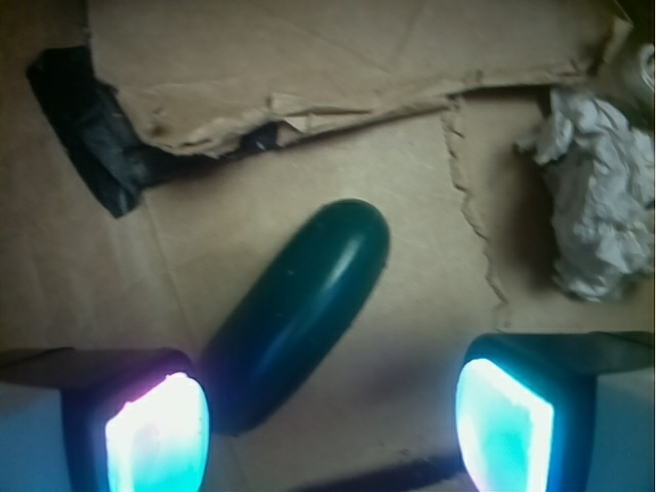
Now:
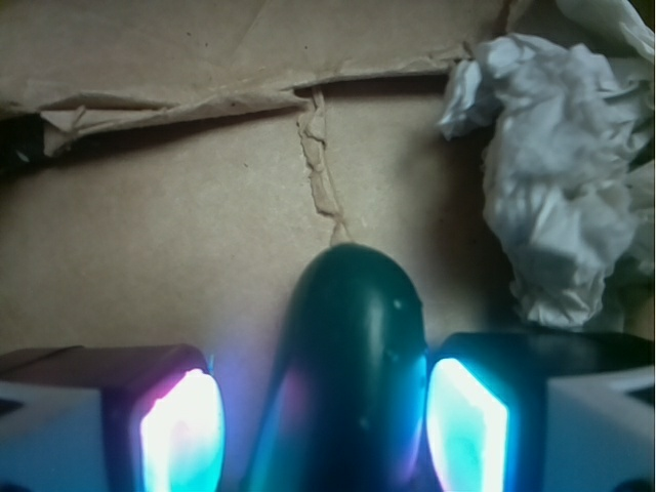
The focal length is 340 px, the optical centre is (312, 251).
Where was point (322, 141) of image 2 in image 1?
[461, 135]
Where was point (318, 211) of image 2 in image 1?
[455, 186]
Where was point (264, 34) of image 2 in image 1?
[421, 45]
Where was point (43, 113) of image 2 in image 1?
[285, 118]
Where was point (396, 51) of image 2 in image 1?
[519, 64]
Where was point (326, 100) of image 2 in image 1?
[465, 102]
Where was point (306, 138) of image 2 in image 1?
[450, 132]
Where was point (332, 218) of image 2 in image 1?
[464, 192]
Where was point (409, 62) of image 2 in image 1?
[530, 74]
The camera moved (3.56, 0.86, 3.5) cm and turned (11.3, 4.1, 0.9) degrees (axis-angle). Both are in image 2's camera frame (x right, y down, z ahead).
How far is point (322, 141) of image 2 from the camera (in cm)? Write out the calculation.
Same point in image 1: (461, 135)
Lens distortion: small
Without the rotation = (461, 135) rotated by (-11.3, -4.1, -0.9) degrees = (426, 206)
Parallax in x = 426 - 322 = 104 px
Pixels from centre = 426 - 312 = 114 px
Depth = (focal length * move right - pixels from centre * move ahead) / parallax = (340 * 3.56 - 114 * 3.5) / 104 = (1210.4 - 399) / 104 = 811.4 / 104 = 7.8 cm
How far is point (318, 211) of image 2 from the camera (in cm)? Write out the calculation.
Same point in image 1: (455, 186)
Lens distortion: small
Without the rotation = (455, 186) rotated by (-11.3, -4.1, -0.9) degrees = (424, 253)
Parallax in x = 424 - 318 = 106 px
Pixels from centre = 424 - 312 = 112 px
Depth = (focal length * move right - pixels from centre * move ahead) / parallax = (340 * 3.56 - 112 * 3.5) / 106 = (1210.4 - 392) / 106 = 818.4 / 106 = 7.7 cm
